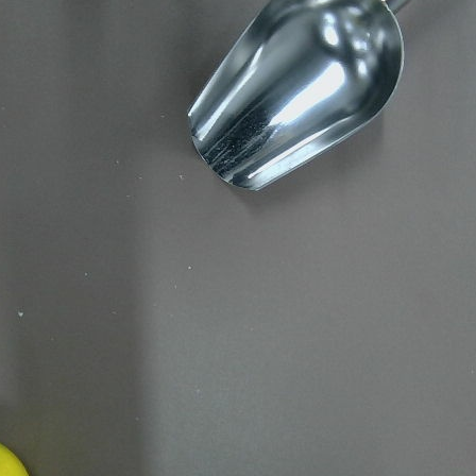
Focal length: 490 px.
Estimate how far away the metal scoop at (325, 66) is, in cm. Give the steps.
Actual size ~ 9.8 cm
Edges: (256, 16), (382, 108)
Size in pixels = sqrt((382 - 256)**2 + (108 - 16)**2) = 156 px
Depth = focal length * actual size / size in pixels = 490 * 9.8 / 156 = 30.8 cm
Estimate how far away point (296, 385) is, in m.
0.349
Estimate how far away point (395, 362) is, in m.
0.353
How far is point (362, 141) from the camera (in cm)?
34.5
